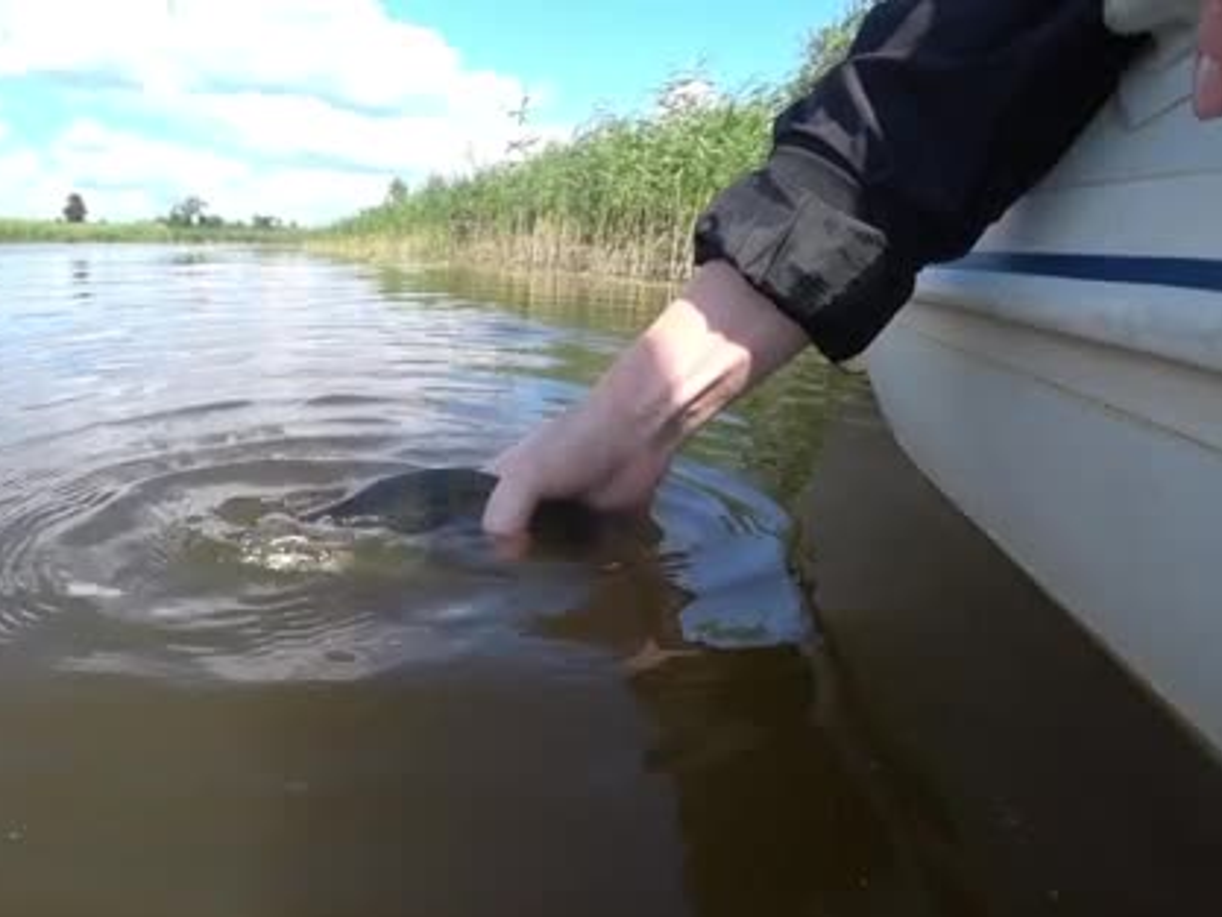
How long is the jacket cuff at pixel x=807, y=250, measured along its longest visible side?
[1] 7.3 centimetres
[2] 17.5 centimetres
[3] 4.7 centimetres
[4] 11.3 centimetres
4
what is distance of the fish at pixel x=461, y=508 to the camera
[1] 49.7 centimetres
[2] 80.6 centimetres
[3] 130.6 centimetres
2
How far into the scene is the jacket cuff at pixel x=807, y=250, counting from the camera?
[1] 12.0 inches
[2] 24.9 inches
2
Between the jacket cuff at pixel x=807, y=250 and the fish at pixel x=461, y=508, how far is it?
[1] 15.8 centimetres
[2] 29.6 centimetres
2
